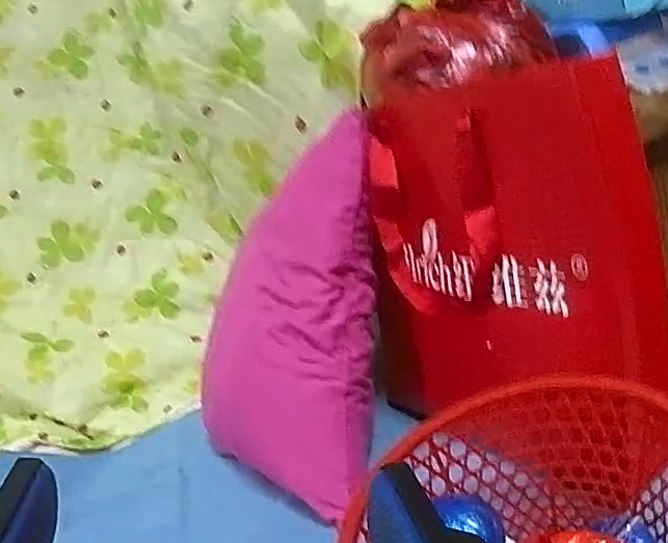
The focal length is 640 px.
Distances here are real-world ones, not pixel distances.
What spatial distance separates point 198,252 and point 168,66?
14.84 inches

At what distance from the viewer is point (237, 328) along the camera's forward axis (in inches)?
26.91

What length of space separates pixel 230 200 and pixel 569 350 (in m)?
0.784

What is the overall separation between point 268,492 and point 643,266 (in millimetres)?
463

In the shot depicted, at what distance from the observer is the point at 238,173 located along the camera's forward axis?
1047 millimetres

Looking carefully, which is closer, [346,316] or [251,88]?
[346,316]

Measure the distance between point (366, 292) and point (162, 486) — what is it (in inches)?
15.71

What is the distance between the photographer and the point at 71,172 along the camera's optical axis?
3.950 ft

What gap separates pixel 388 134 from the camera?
575 mm

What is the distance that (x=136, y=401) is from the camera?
1.105 m

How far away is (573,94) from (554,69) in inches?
0.81

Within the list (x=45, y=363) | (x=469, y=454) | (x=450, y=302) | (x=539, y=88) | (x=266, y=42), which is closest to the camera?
(x=539, y=88)

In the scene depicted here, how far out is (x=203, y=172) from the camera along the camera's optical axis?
3.687 ft

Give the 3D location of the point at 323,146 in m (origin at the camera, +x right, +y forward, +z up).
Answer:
(-0.008, 0.617, 0.121)

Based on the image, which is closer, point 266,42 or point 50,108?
point 266,42

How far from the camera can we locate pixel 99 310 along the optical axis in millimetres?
1197

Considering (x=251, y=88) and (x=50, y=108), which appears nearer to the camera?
(x=251, y=88)

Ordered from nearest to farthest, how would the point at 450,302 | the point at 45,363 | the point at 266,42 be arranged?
the point at 450,302 → the point at 266,42 → the point at 45,363

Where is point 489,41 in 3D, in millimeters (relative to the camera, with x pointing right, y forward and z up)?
(160, 588, 224)

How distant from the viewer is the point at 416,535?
102mm

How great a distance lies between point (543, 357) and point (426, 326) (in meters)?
0.152

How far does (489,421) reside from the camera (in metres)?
0.444

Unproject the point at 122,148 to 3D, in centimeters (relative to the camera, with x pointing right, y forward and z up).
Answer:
(-41.9, 121.8, 25.1)
